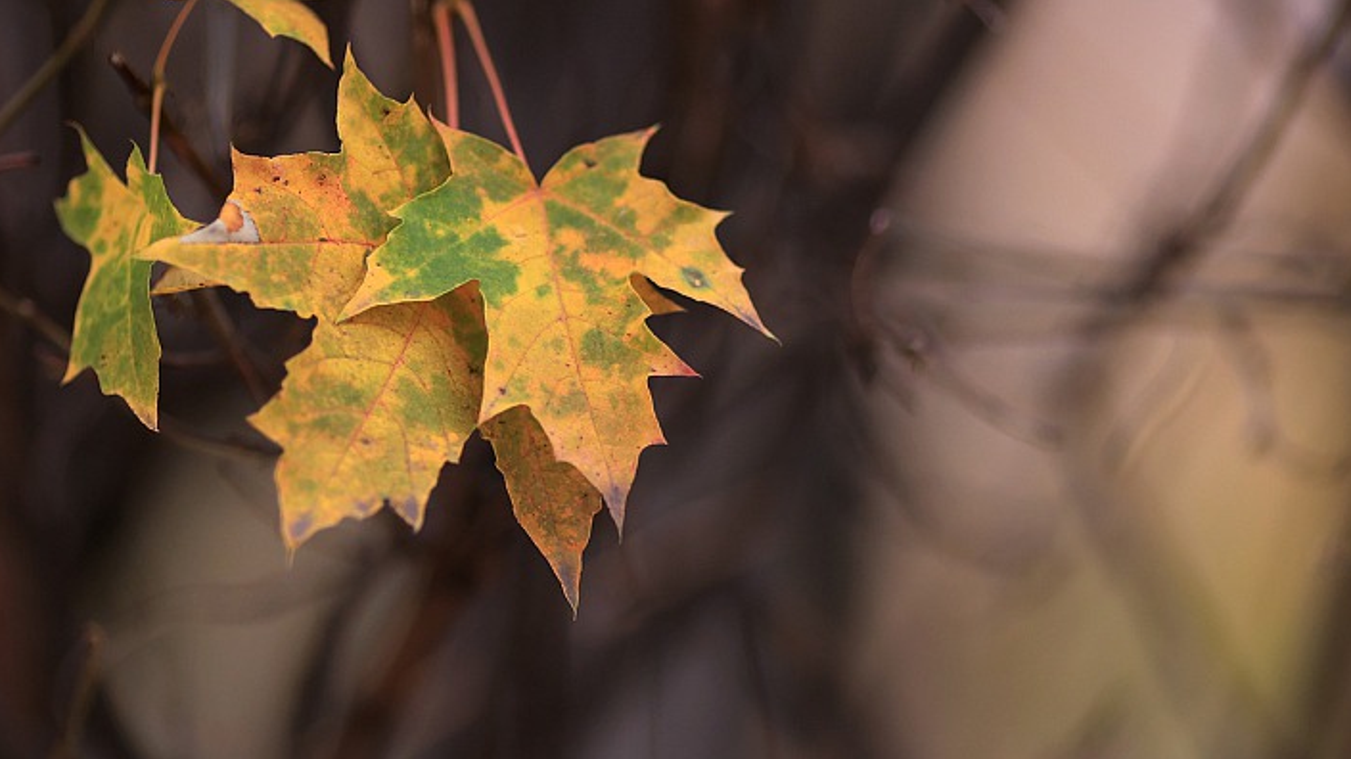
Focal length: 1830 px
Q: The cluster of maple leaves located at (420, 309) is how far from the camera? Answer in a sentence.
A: I'd say 36.1 cm.
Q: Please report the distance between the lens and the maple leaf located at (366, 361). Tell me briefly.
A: Somewhere near 35.1 cm.
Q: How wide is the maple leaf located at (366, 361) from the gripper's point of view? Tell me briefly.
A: Something like 8.7 cm.
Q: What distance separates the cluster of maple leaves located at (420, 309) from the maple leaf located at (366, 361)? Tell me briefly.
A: ~1.7 cm
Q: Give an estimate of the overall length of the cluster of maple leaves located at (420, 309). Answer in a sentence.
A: It measures roughly 13.7 cm.
